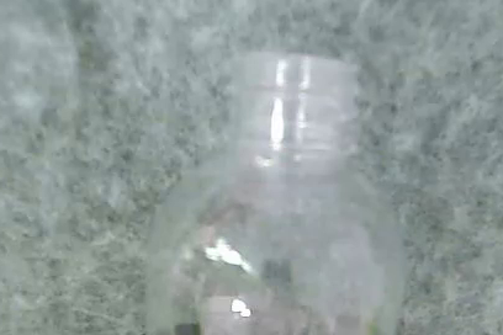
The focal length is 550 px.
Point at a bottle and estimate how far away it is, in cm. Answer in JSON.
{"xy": [276, 277], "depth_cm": 10.8}
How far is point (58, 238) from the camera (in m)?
0.116
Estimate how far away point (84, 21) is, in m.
0.100
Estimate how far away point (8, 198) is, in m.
0.113
